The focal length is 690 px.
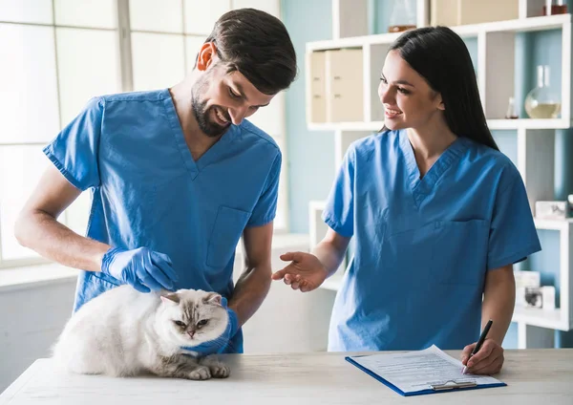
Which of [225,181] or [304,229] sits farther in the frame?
[304,229]

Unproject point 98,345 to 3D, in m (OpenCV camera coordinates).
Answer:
(-0.40, 0.30, 1.47)

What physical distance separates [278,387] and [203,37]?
2.99 meters

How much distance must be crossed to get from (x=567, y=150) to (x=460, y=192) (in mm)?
1460

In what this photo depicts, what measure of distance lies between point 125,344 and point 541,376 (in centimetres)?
89

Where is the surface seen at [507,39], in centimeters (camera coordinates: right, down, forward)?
(96, -71, 300)

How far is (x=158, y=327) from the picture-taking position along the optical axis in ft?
4.83

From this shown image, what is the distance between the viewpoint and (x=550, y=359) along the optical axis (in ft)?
5.23

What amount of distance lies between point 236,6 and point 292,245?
147 cm

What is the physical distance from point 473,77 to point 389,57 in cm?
22

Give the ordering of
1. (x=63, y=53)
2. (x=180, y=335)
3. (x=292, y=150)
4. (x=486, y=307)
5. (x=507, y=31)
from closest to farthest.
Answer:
(x=180, y=335)
(x=486, y=307)
(x=507, y=31)
(x=63, y=53)
(x=292, y=150)

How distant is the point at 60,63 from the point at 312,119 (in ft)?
4.36

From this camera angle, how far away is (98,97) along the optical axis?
168 centimetres

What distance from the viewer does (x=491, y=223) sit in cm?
177

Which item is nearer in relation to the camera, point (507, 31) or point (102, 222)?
point (102, 222)

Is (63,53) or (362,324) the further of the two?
(63,53)

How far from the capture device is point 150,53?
3.83 metres

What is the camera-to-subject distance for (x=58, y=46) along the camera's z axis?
3.52 m

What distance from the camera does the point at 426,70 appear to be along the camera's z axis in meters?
1.77

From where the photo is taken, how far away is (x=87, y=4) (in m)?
3.57

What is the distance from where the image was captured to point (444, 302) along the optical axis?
1.80 m

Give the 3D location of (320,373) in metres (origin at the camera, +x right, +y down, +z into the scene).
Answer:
(0.07, 0.37, 1.50)

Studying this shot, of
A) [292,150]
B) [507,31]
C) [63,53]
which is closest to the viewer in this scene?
[507,31]
